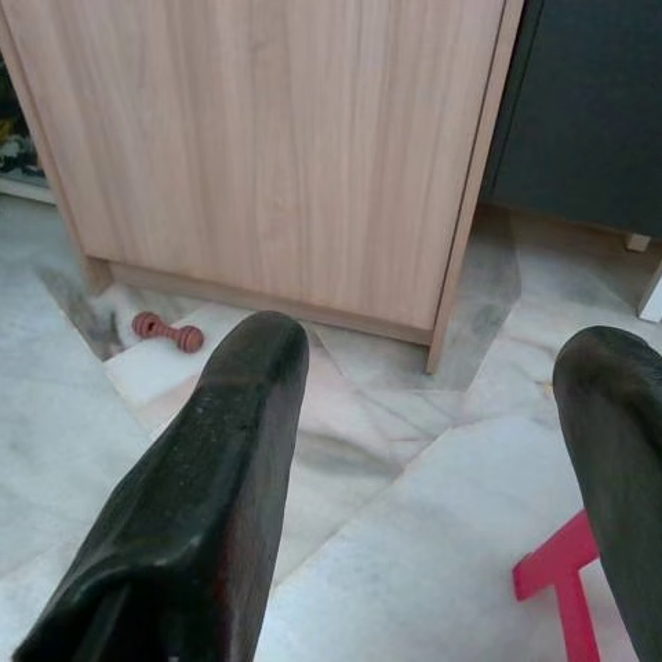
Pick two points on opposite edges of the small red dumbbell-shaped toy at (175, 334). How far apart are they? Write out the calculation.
Actual size: about 11.0 cm
Endpoints: (133, 320), (202, 343)
Size in the image = sqrt((202 - 133)^2 + (343 - 320)^2) = 73 px
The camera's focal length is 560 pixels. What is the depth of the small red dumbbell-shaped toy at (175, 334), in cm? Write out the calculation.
Depth = focal length * actual size / size in the image = 560 * 11.0 / 73 = 84.4 cm
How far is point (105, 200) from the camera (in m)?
0.760
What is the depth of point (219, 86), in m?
0.619
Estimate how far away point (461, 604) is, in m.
0.613
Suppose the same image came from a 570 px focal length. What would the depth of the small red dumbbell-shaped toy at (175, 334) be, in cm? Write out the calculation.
Depth = focal length * actual size / size in the image = 570 * 11.0 / 73 = 85.9 cm
